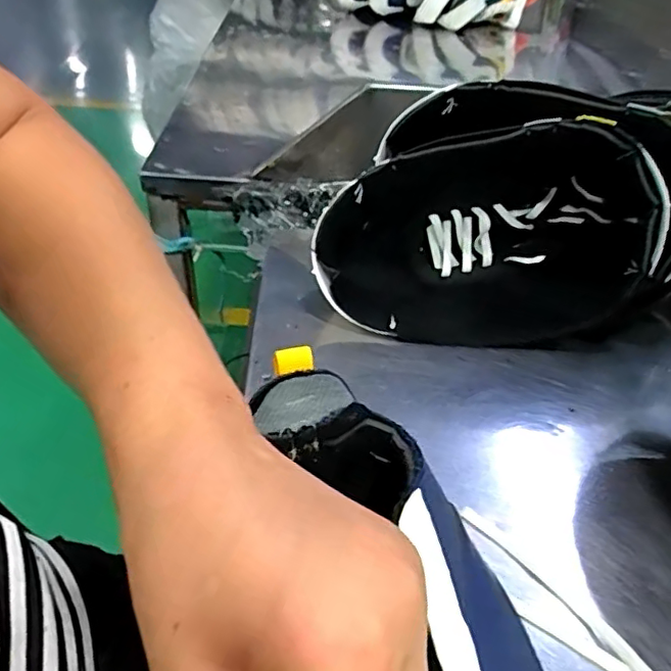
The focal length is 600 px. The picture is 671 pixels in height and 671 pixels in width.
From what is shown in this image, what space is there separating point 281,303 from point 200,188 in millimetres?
212

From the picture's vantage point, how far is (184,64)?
2008mm

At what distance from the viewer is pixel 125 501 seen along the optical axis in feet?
0.563

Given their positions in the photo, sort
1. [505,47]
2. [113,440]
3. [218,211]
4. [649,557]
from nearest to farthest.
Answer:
[113,440] → [649,557] → [218,211] → [505,47]

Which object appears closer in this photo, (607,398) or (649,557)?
(649,557)

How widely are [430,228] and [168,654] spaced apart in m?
0.350

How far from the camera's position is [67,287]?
224 millimetres

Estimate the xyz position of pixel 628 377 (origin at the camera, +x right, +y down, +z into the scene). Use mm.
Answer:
(206, 29, 410)

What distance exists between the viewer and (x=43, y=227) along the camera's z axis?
0.237 meters

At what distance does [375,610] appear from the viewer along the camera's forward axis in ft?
0.476

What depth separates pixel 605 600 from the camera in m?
0.277

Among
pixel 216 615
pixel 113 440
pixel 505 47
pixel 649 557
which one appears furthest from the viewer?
pixel 505 47

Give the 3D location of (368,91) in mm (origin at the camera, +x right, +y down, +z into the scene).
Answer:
(27, -199, 497)

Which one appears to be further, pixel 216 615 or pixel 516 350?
pixel 516 350

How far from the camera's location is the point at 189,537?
0.523 ft

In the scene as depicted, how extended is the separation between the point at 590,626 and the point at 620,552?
50 mm

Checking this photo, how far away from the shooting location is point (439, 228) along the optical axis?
442mm

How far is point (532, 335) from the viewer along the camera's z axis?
41.7cm

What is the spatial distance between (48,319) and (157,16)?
205.7 centimetres

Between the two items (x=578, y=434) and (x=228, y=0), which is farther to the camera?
(x=228, y=0)

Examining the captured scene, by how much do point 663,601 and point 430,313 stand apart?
0.229 metres

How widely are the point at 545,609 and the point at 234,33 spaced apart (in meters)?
1.987

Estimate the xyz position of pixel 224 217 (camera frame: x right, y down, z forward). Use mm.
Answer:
(-110, -118, 609)
